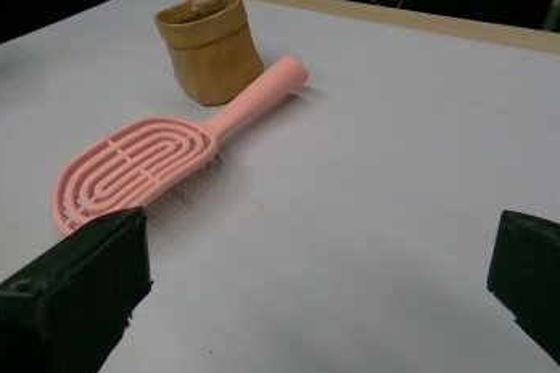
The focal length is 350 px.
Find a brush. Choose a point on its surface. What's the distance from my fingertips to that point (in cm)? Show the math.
Where the fingertips would meet: at (310, 211), depth ≈ 11.2 cm
Brush: at (142, 168), depth ≈ 23.0 cm
Ahead = object depth - fingertip depth = 23.0 - 11.2 = 11.8 cm
Right of the fingertips ≈ -10.1 cm
Down from the fingertips ≈ -2.2 cm
Straight-line distance = √(ahead² + right² + down²) = √(11.8² + (-10.1)² + (-2.2)²) = 15.7 cm
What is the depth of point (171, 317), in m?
0.191
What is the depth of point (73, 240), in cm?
6.8
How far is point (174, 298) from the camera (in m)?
0.198
